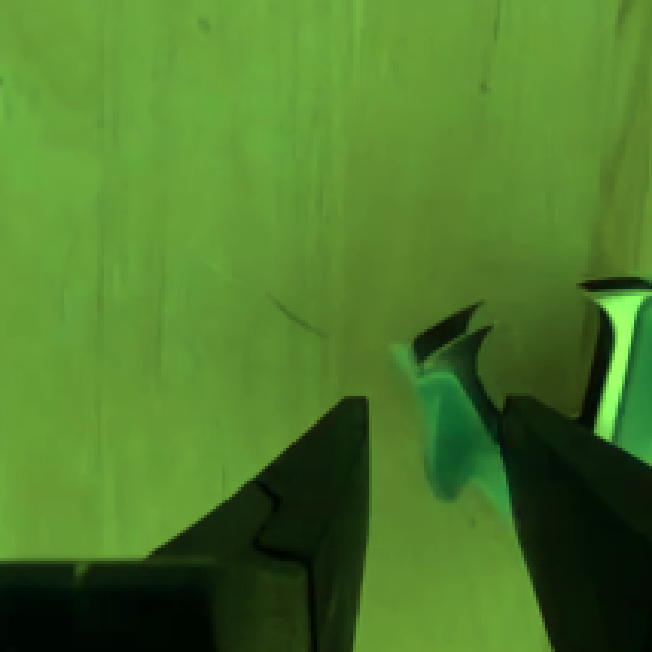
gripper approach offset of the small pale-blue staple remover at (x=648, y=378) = 15 mm
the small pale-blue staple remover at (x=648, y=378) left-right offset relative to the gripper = 42 mm right
